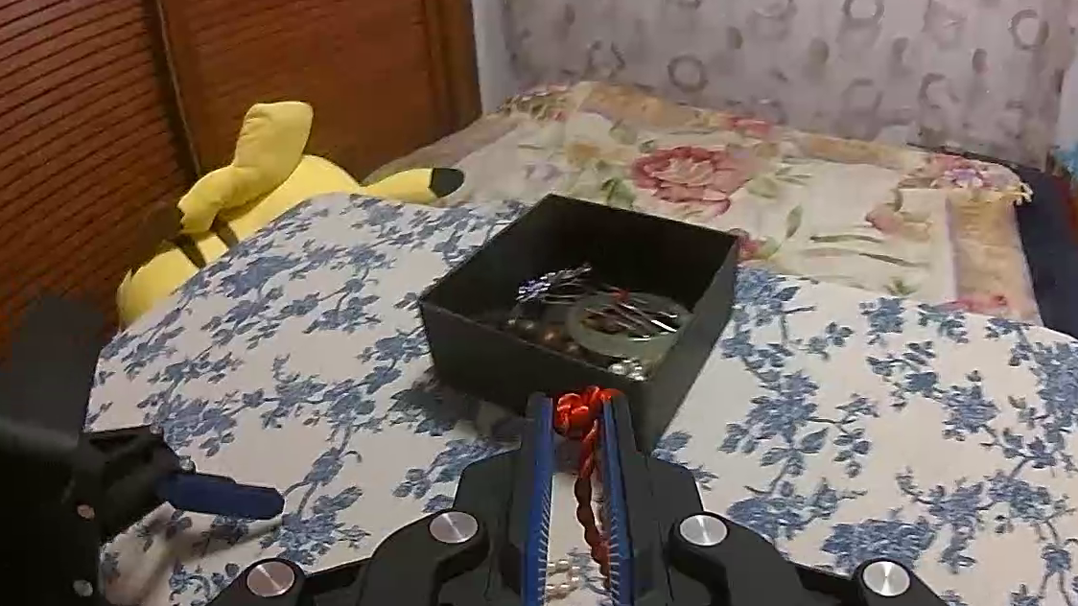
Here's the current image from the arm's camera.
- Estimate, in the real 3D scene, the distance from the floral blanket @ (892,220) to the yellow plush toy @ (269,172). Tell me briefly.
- Roughly 106 centimeters.
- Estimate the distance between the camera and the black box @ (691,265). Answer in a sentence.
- That's 34 centimeters.
